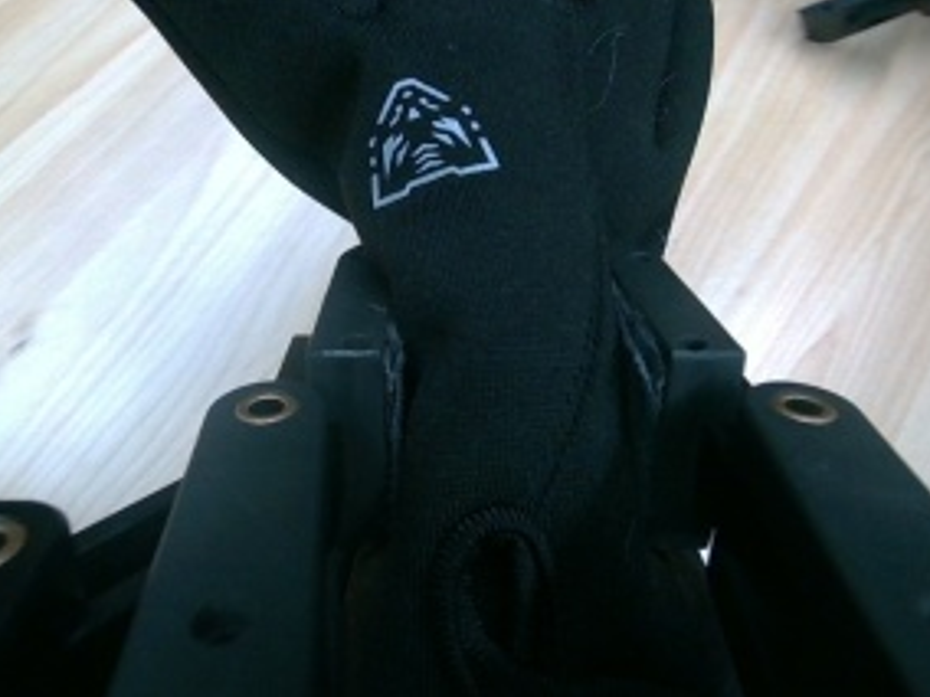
Query: What width must the gripper clear to close on the small white logo at [430, 145]?
Result: 14 mm.
